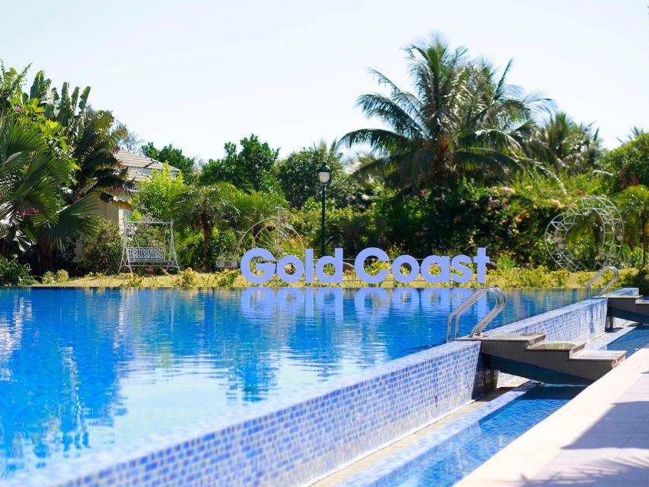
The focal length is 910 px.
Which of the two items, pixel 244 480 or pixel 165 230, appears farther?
pixel 165 230

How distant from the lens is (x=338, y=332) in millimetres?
12728

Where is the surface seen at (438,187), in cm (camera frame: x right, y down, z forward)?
(361, -177, 2900)

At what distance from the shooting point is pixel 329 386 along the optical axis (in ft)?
20.1

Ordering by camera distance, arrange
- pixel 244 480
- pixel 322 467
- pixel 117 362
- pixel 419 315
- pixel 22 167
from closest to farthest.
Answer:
pixel 244 480, pixel 322 467, pixel 117 362, pixel 419 315, pixel 22 167

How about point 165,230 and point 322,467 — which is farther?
point 165,230

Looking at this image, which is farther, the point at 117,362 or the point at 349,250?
the point at 349,250

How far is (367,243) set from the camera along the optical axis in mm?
29261

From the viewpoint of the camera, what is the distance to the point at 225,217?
2821cm

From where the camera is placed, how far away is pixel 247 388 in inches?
326

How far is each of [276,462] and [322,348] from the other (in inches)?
221

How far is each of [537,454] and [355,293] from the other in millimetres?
15809

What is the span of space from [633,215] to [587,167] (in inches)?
644

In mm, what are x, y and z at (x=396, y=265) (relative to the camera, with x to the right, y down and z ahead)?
(1715, 520, 21716)

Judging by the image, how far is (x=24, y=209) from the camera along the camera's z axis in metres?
23.7

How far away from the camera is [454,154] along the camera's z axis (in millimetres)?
28835

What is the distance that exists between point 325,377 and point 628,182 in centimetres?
2758

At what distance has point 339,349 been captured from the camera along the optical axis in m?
10.9

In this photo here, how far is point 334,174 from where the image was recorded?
41.9 metres

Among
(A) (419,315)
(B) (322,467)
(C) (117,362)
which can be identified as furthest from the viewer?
(A) (419,315)

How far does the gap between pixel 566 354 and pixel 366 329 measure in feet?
13.5

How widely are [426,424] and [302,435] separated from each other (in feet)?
7.84

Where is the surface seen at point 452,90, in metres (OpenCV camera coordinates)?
(4.06, -4.85, 28.87)
